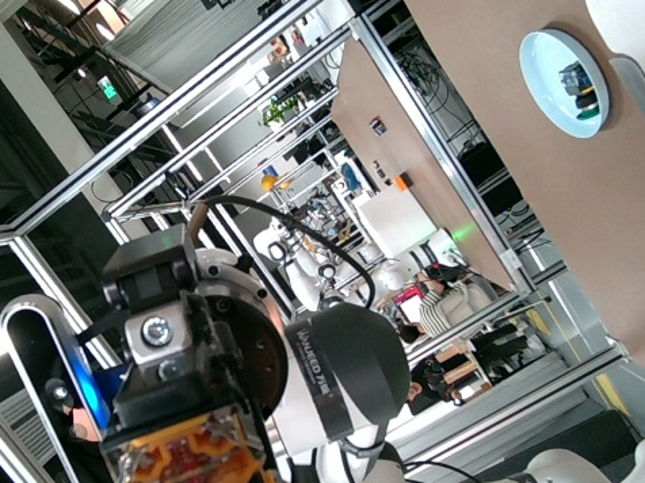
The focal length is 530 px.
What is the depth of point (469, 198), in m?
1.99
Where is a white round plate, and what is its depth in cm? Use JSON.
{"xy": [548, 50], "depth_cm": 77.1}
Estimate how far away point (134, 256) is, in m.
0.16
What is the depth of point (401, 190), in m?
2.83
